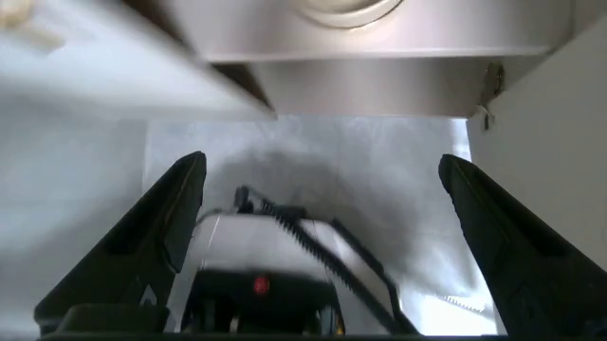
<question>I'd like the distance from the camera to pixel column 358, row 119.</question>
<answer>About 0.743 m.</answer>
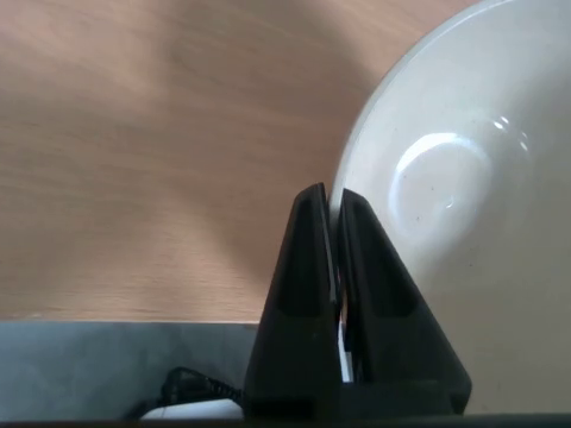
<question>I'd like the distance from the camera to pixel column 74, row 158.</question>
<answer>About 0.141 m.</answer>
